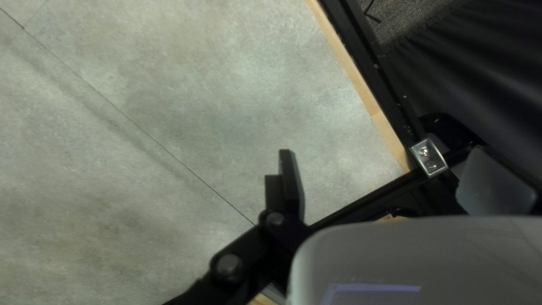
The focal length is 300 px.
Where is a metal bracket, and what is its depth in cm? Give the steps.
Pixel: (429, 158)
Edges: (418, 142), (439, 173)
Apparent size = √((439 − 418)² + (173 − 142)²) = 37 px
True size ≈ 3.4 cm
Distance = focal length × true size ÷ apparent size = 300 × 3.4 ÷ 37 = 27.6 cm
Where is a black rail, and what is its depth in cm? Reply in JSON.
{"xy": [372, 68], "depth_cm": 24.3}
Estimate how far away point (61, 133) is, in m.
0.257
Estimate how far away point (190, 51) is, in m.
0.225
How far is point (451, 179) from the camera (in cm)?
27.9
